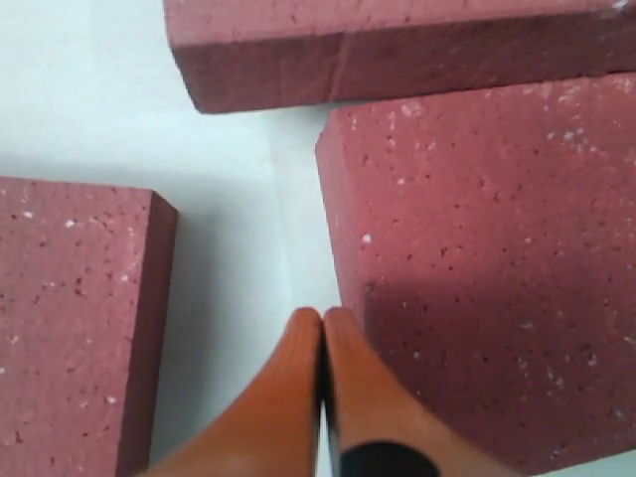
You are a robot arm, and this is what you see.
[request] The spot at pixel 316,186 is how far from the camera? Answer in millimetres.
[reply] 199 millimetres
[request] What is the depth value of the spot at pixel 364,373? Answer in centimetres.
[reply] 8.5 centimetres
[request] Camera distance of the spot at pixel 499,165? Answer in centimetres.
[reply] 15.6 centimetres
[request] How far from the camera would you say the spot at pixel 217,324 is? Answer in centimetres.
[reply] 18.6 centimetres
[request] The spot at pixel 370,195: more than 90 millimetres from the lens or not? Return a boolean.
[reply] true
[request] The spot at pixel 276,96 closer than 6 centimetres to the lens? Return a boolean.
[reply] false
